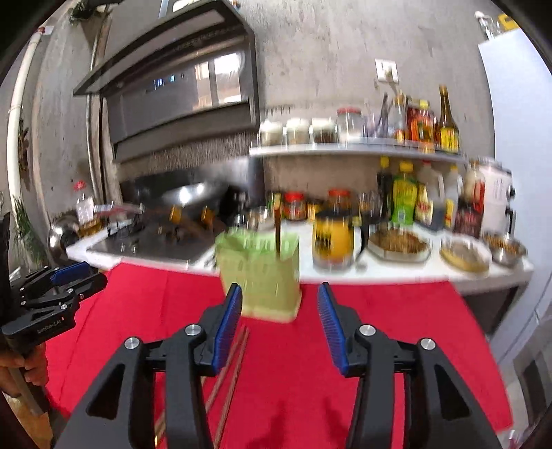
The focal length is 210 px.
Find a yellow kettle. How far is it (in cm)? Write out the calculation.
Pixel: (332, 228)
Endpoints: (332, 210), (333, 270)
Span in the image = sqrt((333 - 332)^2 + (270 - 210)^2) = 60 px
Physical span: about 14.0 cm
Distance from the camera = focal length * physical span / span in the image = 210 * 14.0 / 60 = 49.0 cm
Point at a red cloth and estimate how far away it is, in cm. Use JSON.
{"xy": [292, 399], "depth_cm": 21.8}
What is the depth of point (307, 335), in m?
0.325
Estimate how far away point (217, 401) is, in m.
0.214
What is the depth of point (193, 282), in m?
0.482
